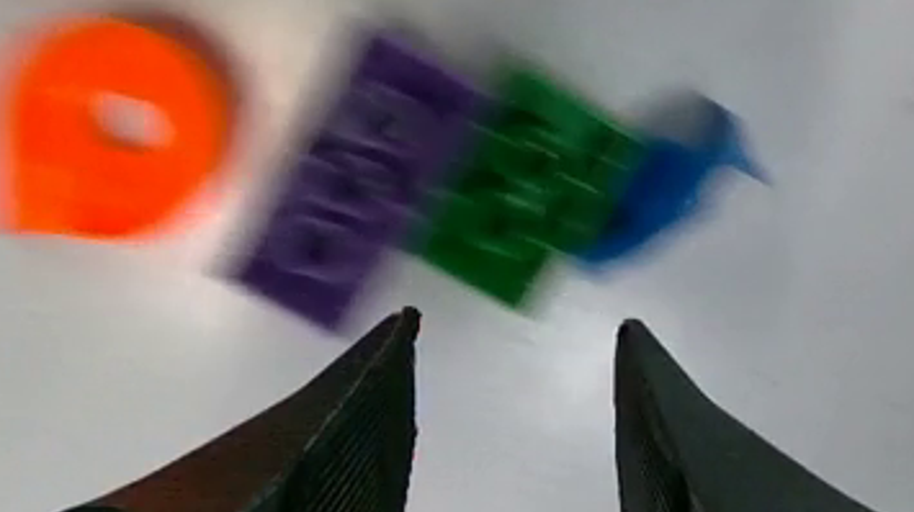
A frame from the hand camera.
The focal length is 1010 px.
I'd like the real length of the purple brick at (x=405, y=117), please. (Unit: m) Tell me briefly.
The longest visible dimension of the purple brick at (x=405, y=117) is 0.061 metres.
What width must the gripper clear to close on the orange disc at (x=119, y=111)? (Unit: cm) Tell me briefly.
To fit around the orange disc at (x=119, y=111), the fingers should spread 4.7 centimetres.
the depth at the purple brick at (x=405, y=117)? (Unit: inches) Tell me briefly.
The distance between the lens and the purple brick at (x=405, y=117) is 8.2 inches.
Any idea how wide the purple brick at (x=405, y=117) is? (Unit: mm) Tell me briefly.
A grasp on the purple brick at (x=405, y=117) requires a jaw opening of about 25 millimetres.
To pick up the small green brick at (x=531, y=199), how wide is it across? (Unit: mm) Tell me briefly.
The true width of the small green brick at (x=531, y=199) is 31 millimetres.
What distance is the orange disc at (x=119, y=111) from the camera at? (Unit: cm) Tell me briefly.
The orange disc at (x=119, y=111) lies at roughly 21.4 centimetres from the camera.
